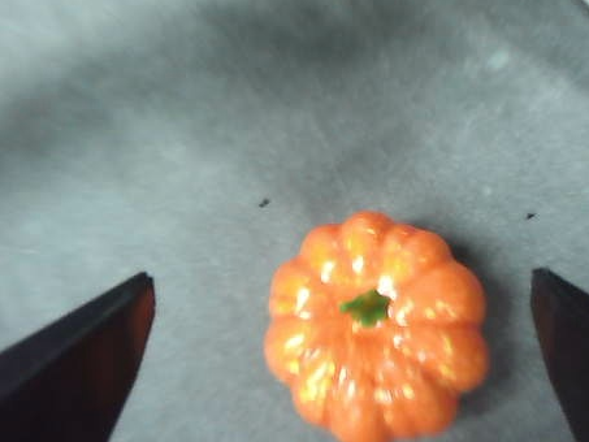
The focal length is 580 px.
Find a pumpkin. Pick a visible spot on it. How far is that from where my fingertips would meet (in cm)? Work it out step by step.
Where the fingertips would meet: at (346, 289), depth: about 12.3 cm
Pumpkin: at (376, 325), depth: about 20.3 cm
Ahead = object depth - fingertip depth = 20.3 - 12.3 = 8.0 cm
Right of the fingertips: about 1.1 cm
Down from the fingertips: about 3.1 cm
Straight-line distance = sqrt(ahead^2 + right^2 + down^2) = sqrt(8.0^2 + 1.1^2 + 3.1^2) = 8.6 cm
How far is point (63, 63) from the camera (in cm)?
32.4
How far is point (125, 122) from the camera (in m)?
0.304
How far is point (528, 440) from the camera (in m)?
0.228
